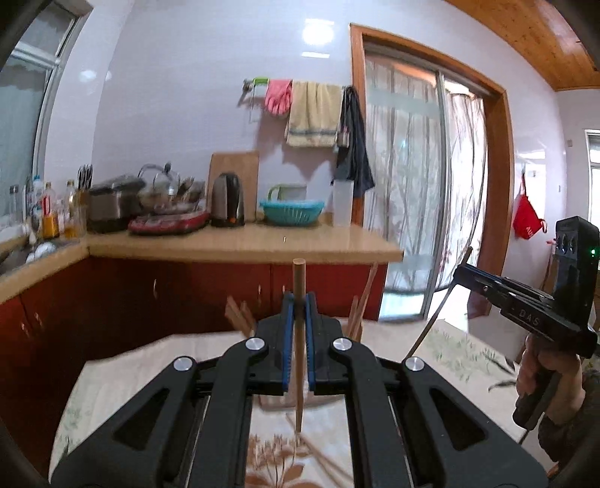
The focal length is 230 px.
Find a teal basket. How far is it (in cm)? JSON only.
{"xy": [303, 212], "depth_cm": 92.9}
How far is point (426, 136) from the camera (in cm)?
133.8
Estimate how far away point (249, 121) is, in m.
1.07
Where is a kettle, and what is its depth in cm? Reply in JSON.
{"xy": [228, 193], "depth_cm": 87.3}
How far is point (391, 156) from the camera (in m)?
1.37
